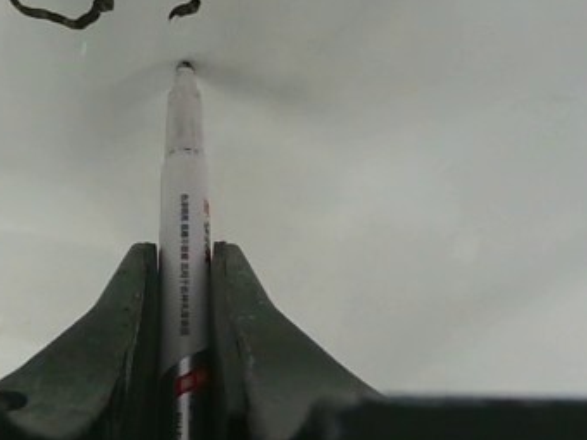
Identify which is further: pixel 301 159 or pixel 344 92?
pixel 301 159

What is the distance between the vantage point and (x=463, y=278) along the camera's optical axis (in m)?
0.235

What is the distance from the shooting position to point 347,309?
25.5 cm

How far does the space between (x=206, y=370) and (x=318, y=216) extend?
0.376ft

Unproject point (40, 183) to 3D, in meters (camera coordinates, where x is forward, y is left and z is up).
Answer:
(0.218, 0.077, 0.011)

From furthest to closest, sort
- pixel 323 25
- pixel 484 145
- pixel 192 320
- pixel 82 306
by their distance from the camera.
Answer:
pixel 82 306 > pixel 484 145 > pixel 323 25 > pixel 192 320

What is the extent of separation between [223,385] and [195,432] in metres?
0.011

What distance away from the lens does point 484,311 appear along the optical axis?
0.248 m

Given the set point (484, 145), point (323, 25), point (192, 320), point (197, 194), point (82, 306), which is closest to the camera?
point (192, 320)

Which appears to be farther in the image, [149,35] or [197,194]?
[149,35]

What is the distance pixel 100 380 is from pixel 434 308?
0.182 metres

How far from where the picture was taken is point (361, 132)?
190mm

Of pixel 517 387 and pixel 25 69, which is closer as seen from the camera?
pixel 25 69

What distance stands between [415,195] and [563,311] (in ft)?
0.232

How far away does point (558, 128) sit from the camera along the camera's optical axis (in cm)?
18.4

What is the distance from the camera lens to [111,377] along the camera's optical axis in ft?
0.265

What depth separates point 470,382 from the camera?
286 mm

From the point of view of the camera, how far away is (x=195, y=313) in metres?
0.114

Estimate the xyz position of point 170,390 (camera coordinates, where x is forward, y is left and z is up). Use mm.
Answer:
(104, 17, -24)

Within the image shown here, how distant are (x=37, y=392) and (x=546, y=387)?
0.241 meters

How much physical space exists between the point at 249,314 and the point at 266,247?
12.9 centimetres

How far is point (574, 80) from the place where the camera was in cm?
17.3

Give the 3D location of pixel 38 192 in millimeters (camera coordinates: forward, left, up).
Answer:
(221, 78, 8)
